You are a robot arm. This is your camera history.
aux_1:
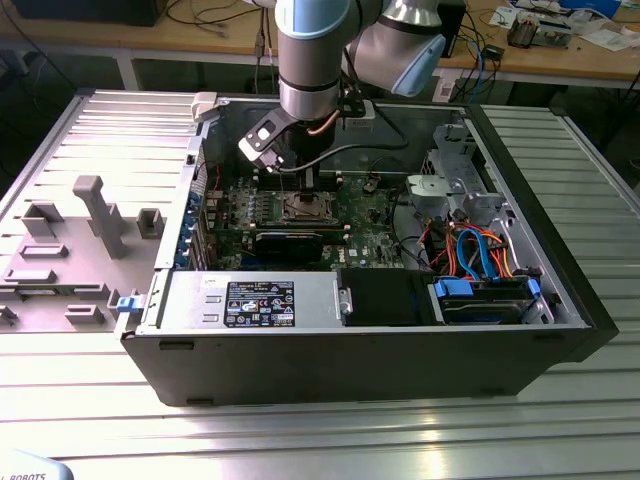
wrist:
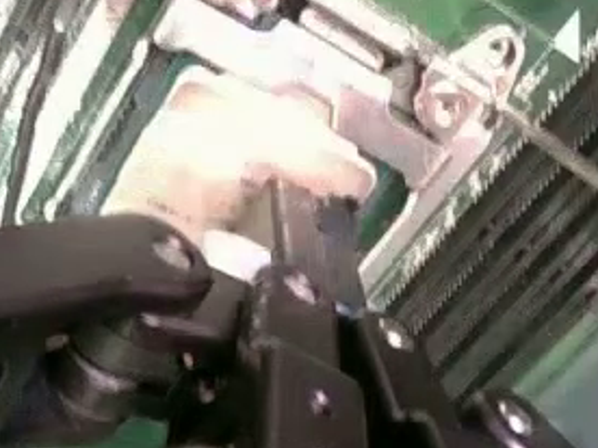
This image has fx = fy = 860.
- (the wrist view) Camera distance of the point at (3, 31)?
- 14.5 cm
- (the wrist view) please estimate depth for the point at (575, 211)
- 17.8 cm
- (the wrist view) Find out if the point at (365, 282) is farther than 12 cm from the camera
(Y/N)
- Y
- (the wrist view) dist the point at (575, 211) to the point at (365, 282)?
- 4.4 cm
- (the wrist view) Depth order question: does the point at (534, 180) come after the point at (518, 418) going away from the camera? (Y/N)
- Y
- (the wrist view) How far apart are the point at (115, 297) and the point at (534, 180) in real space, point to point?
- 10.2 cm
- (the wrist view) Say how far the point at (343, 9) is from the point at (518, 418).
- 7.5 cm
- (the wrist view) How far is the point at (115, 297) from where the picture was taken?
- 9.9 cm
